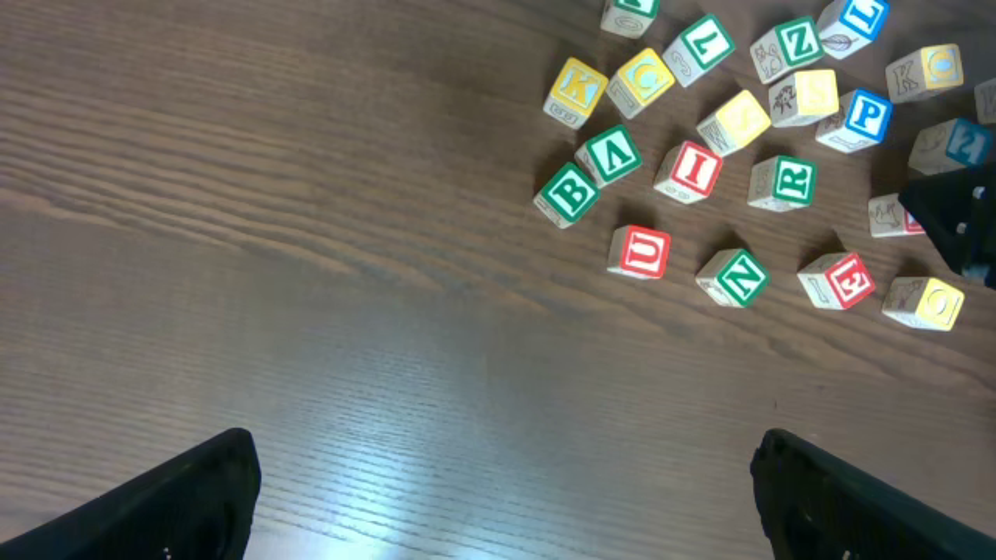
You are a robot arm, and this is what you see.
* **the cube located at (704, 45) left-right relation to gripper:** right
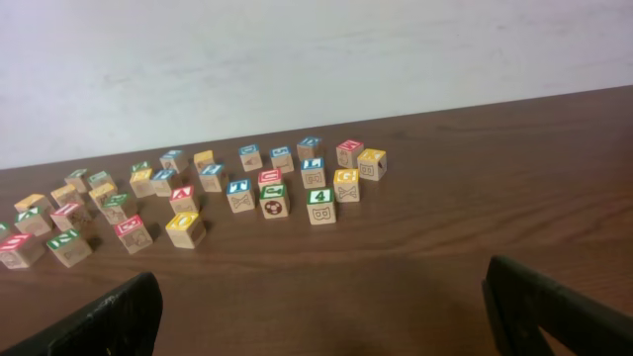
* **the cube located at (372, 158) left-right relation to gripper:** right
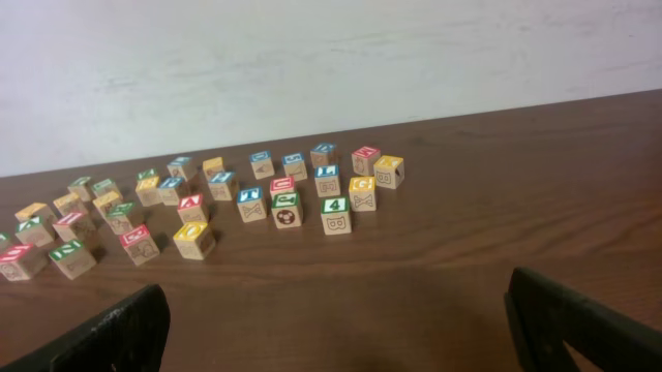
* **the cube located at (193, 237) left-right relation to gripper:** left
